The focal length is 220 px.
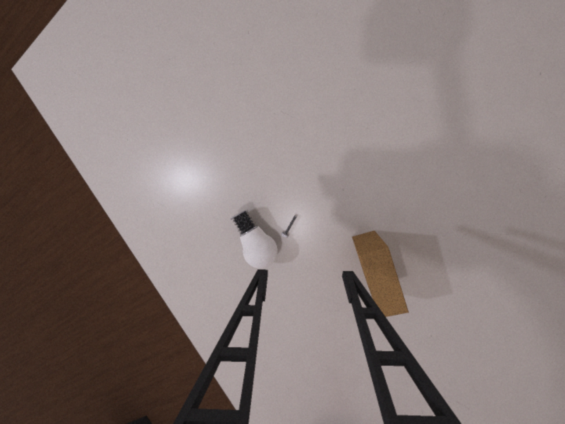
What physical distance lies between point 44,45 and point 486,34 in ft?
1.772

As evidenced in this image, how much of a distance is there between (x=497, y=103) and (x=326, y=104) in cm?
16.9

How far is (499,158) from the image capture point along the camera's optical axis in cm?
23.4

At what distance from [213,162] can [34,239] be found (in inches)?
66.16

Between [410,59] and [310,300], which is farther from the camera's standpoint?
[310,300]

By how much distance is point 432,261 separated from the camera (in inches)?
10.37

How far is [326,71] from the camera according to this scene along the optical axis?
0.251 metres

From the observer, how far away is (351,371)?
0.307m

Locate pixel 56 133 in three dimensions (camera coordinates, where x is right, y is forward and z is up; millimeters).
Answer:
(-333, 332, 116)

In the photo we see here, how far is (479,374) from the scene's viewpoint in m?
0.275

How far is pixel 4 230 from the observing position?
1.326 m

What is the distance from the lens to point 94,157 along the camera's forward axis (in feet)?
1.072

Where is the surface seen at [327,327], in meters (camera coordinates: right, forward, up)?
(0.061, 0.303, -0.156)

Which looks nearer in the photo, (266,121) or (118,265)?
(266,121)

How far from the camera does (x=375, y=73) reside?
243mm

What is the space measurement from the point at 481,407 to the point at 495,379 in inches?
1.73

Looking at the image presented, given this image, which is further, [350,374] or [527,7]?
[350,374]
